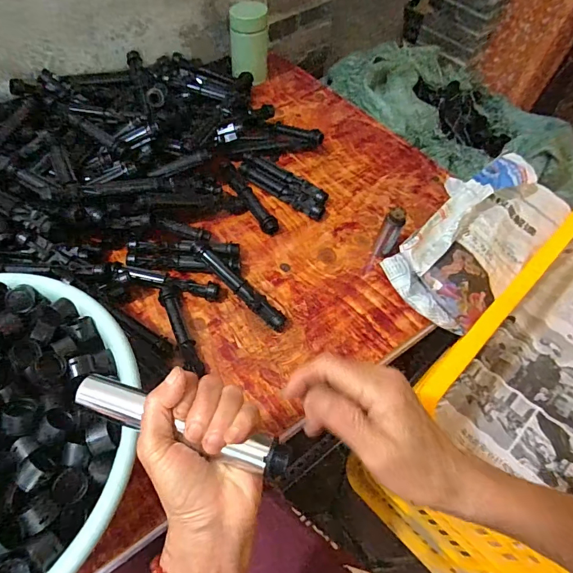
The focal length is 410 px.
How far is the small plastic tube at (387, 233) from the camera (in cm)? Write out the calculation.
Endpoints: (399, 207), (378, 259)
Actual size ≈ 7.0 cm
Size in pixels = √((399 - 378)² + (259 - 207)²) = 56 px
Depth = focal length · actual size / size in pixels = 410 · 7.0 / 56 = 51.2 cm
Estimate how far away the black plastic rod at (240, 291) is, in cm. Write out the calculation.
Endpoints: (193, 244), (285, 327)
Actual size ≈ 14.9 cm
Size in pixels = √((285 - 193)² + (327 - 244)²) = 124 px
Depth = focal length · actual size / size in pixels = 410 · 14.9 / 124 = 49.3 cm
